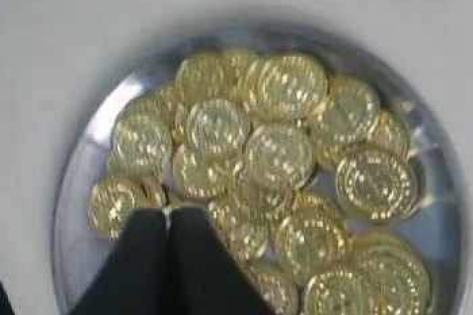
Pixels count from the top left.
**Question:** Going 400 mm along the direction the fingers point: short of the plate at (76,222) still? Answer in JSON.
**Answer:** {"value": false}

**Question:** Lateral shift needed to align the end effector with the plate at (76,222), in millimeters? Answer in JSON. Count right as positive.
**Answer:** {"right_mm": -44}

